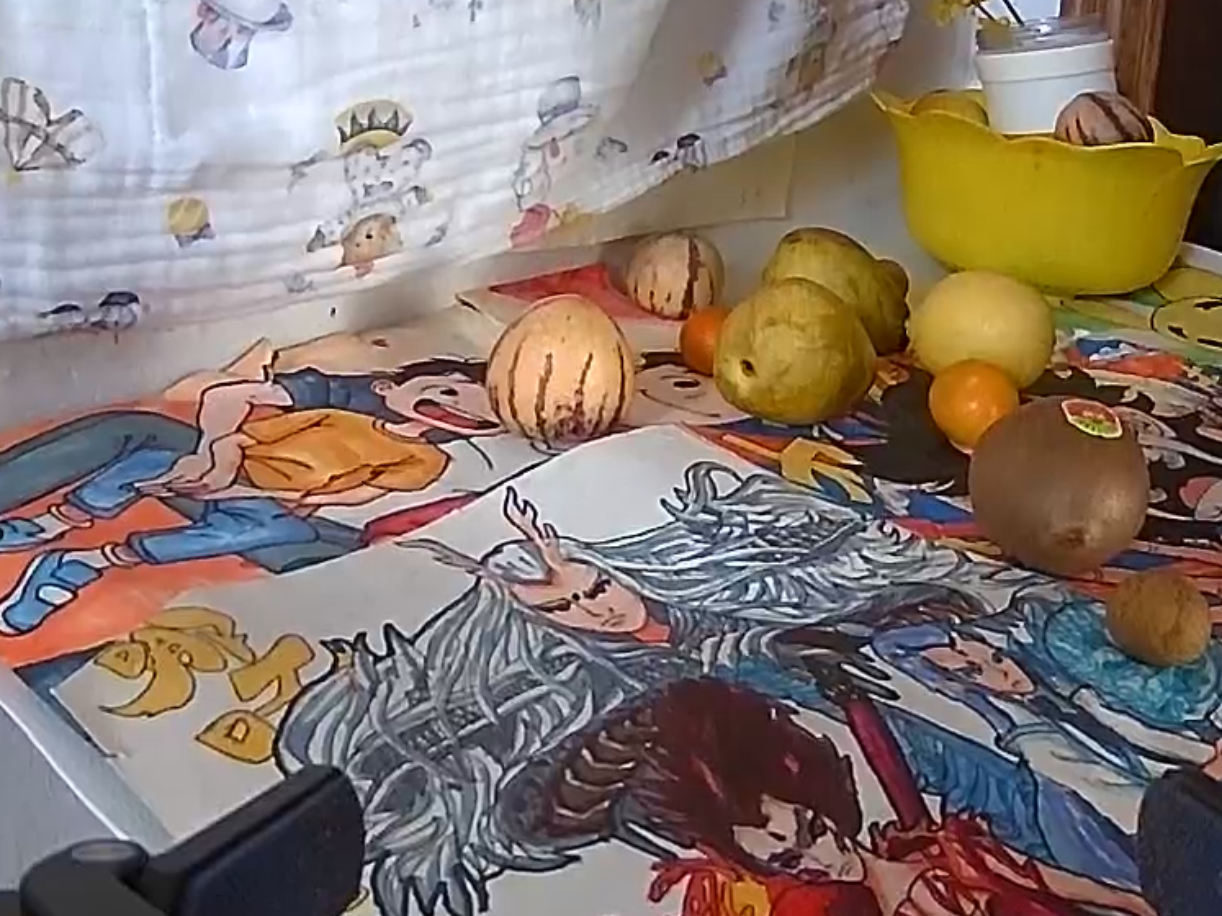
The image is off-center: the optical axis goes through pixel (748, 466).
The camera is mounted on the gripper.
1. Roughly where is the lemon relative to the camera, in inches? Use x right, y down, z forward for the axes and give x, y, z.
(3.8, -2.6, 19.6)
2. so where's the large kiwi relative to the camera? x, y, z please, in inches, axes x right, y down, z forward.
(3.6, 0.0, 13.8)
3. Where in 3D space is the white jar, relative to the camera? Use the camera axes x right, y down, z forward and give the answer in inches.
(6.6, -9.1, 25.1)
